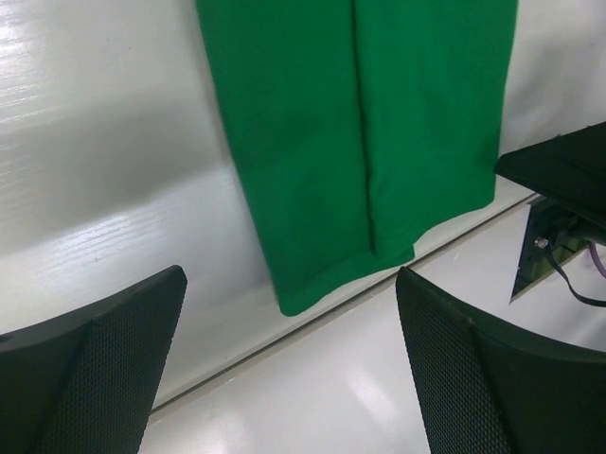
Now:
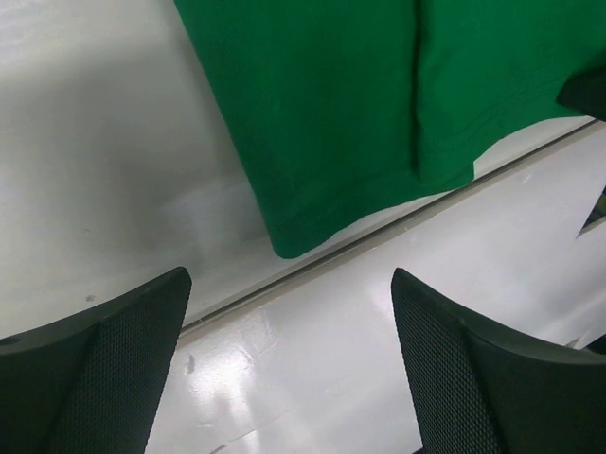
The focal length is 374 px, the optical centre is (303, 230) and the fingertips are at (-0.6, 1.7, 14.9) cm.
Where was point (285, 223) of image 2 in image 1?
[290, 288]
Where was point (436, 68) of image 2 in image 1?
[381, 188]
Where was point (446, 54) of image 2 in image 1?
[385, 180]
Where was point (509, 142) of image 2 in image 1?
[439, 230]
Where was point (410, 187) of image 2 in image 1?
[371, 263]
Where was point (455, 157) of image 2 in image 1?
[400, 242]
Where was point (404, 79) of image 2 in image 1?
[361, 195]
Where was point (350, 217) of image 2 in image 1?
[334, 284]
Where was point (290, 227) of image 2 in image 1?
[292, 292]
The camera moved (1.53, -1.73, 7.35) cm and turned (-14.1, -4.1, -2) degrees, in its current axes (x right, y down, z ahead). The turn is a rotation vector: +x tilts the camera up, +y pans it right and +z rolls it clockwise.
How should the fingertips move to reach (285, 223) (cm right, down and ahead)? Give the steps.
Match in image 1: (290, 288)
Lens distortion: small
Corrected for the turn = (290, 288) rotated by (14.1, 4.1, 2) degrees = (317, 195)
Parallax in x = 317 - 285 = 32 px
Pixels from centre = 317 - 303 = 14 px
Depth = (focal length * move right - pixels from centre * move ahead) / parallax = (374 * 1.53 - 14 * 7.35) / 32 = (572.22 - 102.9) / 32 = 469.32 / 32 = 14.7 cm
Right of the camera = (x - centre x) * depth / focal length = (285 - 303) * 14.7 / 374 = -0.7 cm
Down from the camera = (y - centre y) * depth / focal length = (223 - 230) * 14.7 / 374 = -0.3 cm
From the fingertips = (right, down, depth) - fingertips = (-0.7, -0.3, 14.7) - (-0.6, 1.7, 14.9) = (-0.1, -2.0, -0.2) cm
Would closing now pinch that exact spot? maybe
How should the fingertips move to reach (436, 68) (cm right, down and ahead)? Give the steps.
Match in image 1: (381, 188)
Lens distortion: small, but the shift is too small to rely on once the turn is undone
Estimated depth ≈ 13.7 cm
Right of the camera = (x - centre x) * depth / focal length = (436 - 303) * 13.7 / 374 = 4.9 cm
Down from the camera = (y - centre y) * depth / focal length = (68 - 230) * 13.7 / 374 = -5.9 cm
From the fingertips = (right, down, depth) - fingertips = (4.9, -5.9, 13.7) - (-0.6, 1.7, 14.9) = (5.5, -7.6, -1.2) cm
Would closing now pinch that exact spot? no
